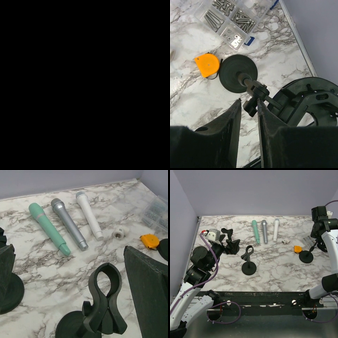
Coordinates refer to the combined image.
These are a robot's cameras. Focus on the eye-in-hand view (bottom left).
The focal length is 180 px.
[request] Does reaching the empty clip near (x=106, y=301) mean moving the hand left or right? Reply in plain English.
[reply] I'm going with right.
